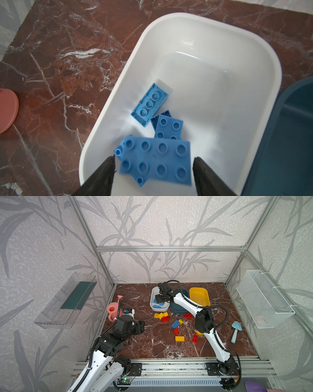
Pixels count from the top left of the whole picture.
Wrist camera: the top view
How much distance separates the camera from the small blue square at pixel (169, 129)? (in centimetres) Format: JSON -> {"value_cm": 13.9}
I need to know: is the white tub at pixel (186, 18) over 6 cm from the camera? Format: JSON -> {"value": true}
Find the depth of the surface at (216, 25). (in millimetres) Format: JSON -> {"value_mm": 133}
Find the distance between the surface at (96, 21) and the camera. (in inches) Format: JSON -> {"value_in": 9.9}
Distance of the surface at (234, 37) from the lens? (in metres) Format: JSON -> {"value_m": 0.132}
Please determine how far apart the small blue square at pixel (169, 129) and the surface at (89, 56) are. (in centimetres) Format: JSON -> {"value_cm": 21.9}
